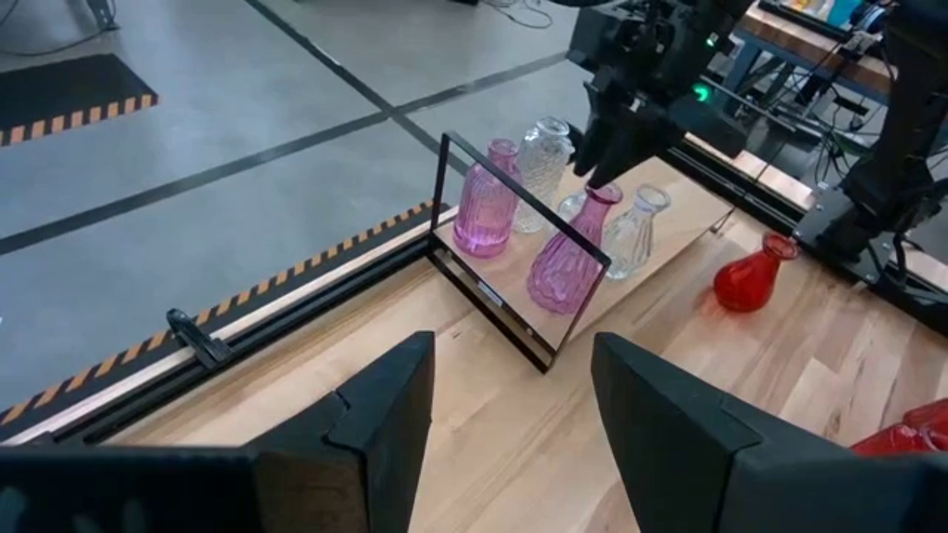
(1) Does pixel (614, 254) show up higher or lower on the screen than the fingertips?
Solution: higher
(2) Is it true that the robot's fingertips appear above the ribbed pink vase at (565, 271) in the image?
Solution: no
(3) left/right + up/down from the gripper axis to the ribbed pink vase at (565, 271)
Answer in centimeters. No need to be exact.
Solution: right 7 cm, down 10 cm
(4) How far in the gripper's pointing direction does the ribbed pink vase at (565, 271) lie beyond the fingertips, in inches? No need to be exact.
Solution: approx. 13 in
